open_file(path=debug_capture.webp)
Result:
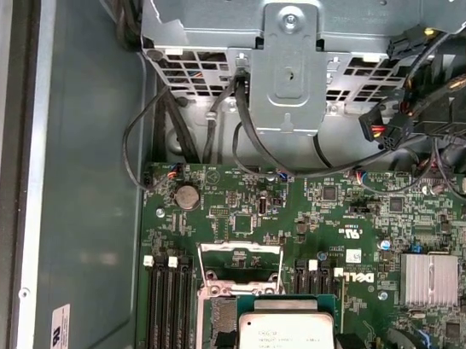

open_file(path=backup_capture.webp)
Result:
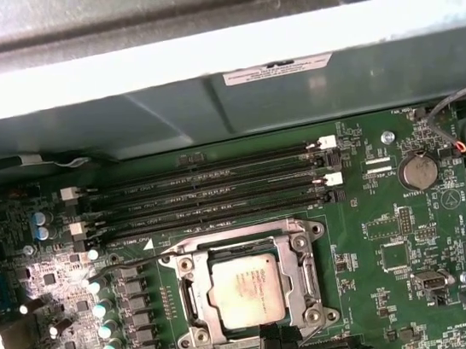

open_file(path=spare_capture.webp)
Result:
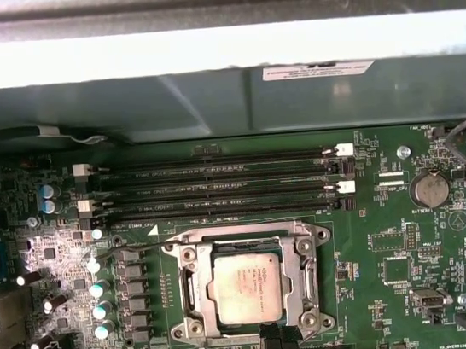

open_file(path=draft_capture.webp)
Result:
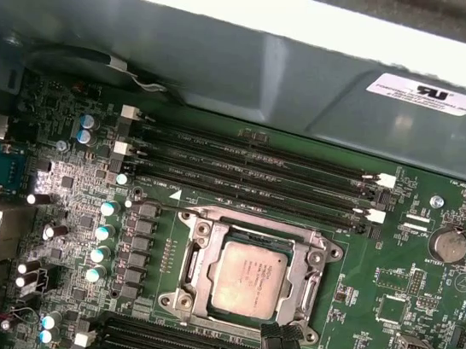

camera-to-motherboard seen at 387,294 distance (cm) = 21.1
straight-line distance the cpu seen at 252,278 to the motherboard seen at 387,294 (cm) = 8.7
